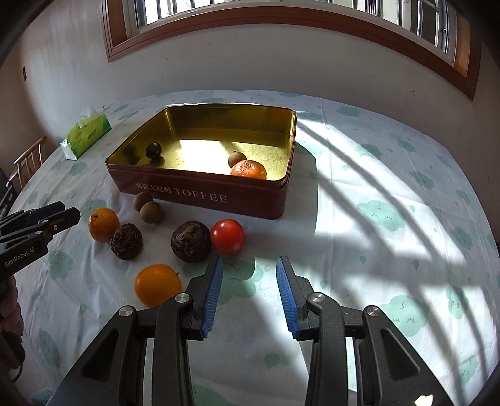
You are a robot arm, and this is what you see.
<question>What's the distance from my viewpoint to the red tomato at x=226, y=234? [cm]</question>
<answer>15.7 centimeters</answer>
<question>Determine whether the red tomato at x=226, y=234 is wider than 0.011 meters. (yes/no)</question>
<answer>yes</answer>
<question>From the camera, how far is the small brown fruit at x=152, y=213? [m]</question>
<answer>0.184 meters</answer>
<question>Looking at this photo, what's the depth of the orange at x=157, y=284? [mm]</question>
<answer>125 millimeters</answer>
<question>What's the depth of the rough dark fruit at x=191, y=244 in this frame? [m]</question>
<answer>0.156 meters</answer>
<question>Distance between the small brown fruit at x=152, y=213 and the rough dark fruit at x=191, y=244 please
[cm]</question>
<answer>6.6 centimeters</answer>
